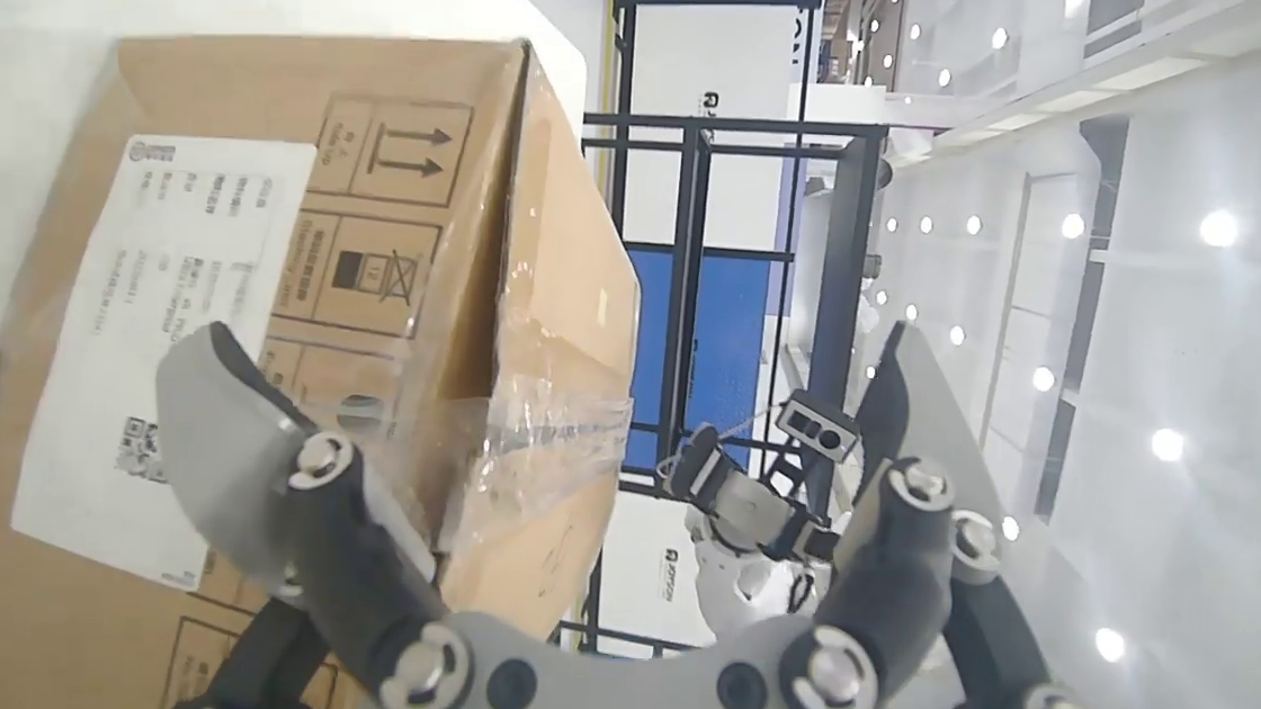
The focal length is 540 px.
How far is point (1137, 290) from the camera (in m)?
4.759
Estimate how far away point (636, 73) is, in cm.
313.0
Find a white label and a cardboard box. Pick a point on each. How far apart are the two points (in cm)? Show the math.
White label: pixel (194, 230), depth ≈ 16.2 cm
Cardboard box: pixel (459, 279), depth ≈ 15.0 cm
Gap across the image ≈ 8.9 cm
Depth gap = 16.2 − 15.0 = 1.2 cm
Straight-line distance = √(gap across the image² + depth gap²) = √(8.9² + 1.2²) = 9.0 cm
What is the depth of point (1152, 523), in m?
4.438
